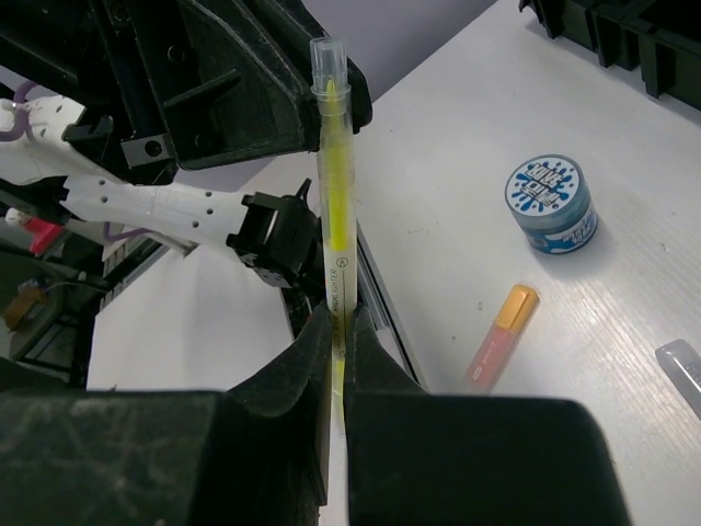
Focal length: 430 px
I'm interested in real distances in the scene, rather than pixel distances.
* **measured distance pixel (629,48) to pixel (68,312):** 277.3 cm.
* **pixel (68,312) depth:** 237.7 cm.
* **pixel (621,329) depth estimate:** 34.3 cm.
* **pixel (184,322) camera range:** 70.2 cm.
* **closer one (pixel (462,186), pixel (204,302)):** Pixel (462,186).
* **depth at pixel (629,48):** 40.9 cm.
